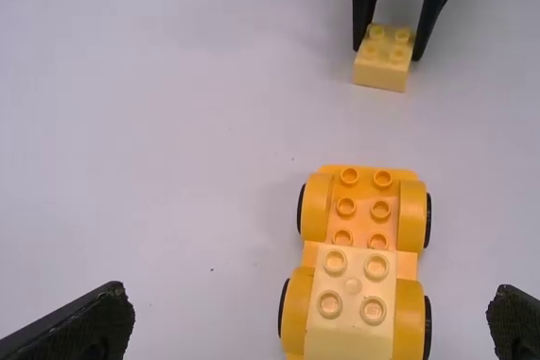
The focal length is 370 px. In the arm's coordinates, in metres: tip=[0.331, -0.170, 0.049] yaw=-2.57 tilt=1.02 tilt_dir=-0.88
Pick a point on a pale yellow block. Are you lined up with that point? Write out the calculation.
Pale yellow block: at (351, 351)
Spot straight below the gripper: (333, 330)
Error right in the image ≈ 0.005 m
Error up in the image ≈ -0.007 m
Image right, in the arm's axes = (cos(yaw), sin(yaw)) = (cos(-2.57), sin(-2.57)) = (-0.841, -0.541)
Image up, in the arm's axes = (-sin(yaw), cos(yaw)) = (0.541, -0.841)
Move = error right × image right + error up × image up = 0.005 × (-0.841, -0.541) + (-0.007) × (0.541, -0.841) = (-0.008, 0.003) m
New position = tip + move = (0.331, -0.170) + (-0.008, 0.003) = (0.323, -0.167) m
Length of the move = √((-0.008)² + 0.003²) = 0.009 m
Lined up (within 0.02 m)? 0.009 < 0.02, so yes
